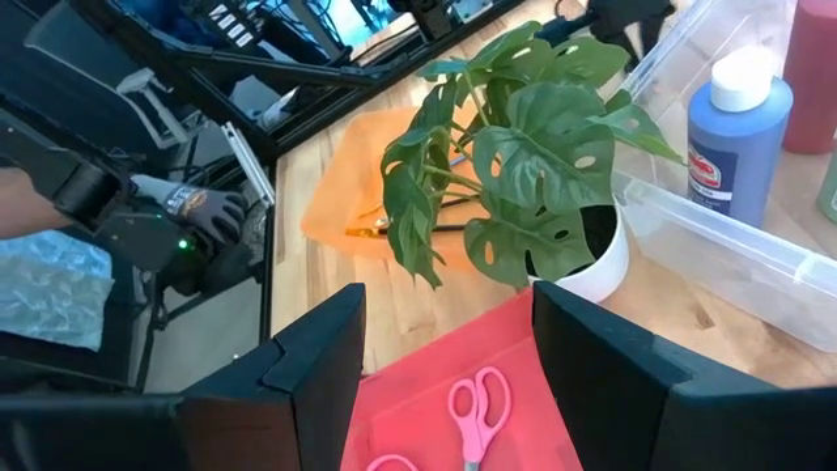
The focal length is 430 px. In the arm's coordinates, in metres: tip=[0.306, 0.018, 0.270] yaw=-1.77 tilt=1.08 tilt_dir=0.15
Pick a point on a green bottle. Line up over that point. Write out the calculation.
Green bottle: pixel (827, 198)
Where the gripper would land: (642, 450)
Gap right in the picture ≈ 0.171 m
Gap up in the picture ≈ 0.150 m
Picture right, in the arm's axes = (cos(yaw), sin(yaw)) = (cos(-1.77), sin(-1.77)) = (-0.198, -0.980)
Picture up, in the arm's axes = (-sin(yaw), cos(yaw)) = (0.980, -0.198)
Move = gap right * picture right + gap up * picture up = 0.171 * (-0.198, -0.980) + 0.150 * (0.980, -0.198) = (0.113, -0.197) m
Goal = tip + move = (0.306, 0.018) + (0.113, -0.197) = (0.419, -0.179) m
Length of the move = sqrt(0.113^2 + (-0.197)^2) = 0.227 m
Lined up before the move (within 0.02 m)? 0.227 >= 0.02, so no
